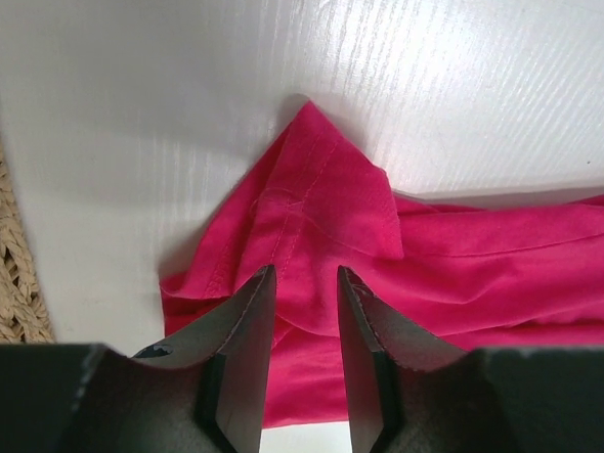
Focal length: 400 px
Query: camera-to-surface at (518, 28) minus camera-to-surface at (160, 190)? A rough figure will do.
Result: -3cm
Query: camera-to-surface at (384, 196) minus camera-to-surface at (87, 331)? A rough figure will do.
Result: -7cm
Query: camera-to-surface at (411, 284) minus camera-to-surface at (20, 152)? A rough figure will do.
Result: 4cm
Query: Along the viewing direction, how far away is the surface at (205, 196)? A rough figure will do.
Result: 18cm
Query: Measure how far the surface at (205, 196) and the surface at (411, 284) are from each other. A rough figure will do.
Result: 11cm
